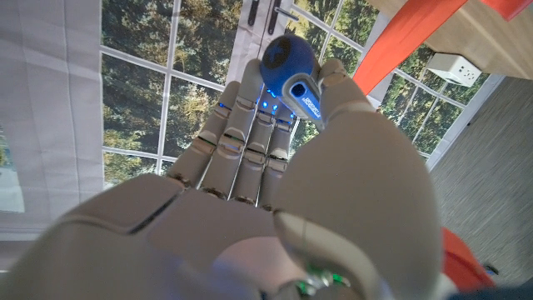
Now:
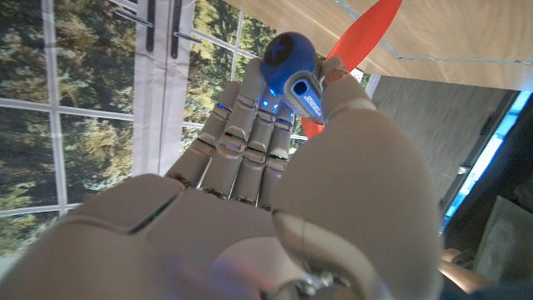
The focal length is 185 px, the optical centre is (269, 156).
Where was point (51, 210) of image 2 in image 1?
[151, 157]
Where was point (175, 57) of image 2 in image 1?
[271, 33]
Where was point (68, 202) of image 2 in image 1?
[163, 154]
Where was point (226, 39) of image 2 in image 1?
[323, 18]
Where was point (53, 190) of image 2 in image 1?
[156, 141]
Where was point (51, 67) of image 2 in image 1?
[173, 34]
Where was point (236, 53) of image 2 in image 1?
[330, 34]
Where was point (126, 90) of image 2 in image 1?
[223, 62]
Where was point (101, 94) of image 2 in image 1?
[204, 63]
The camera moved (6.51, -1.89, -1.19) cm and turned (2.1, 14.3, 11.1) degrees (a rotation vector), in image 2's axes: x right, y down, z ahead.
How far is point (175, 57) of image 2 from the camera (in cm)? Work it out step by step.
Match in image 1: (271, 33)
Lens distortion: small, but non-square pixels can throw off triangulation
Depth ~ 41.6 cm
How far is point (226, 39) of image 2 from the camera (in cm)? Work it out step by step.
Match in image 1: (323, 18)
Lens distortion: small, but non-square pixels can throw off triangulation
Depth ~ 47.1 cm
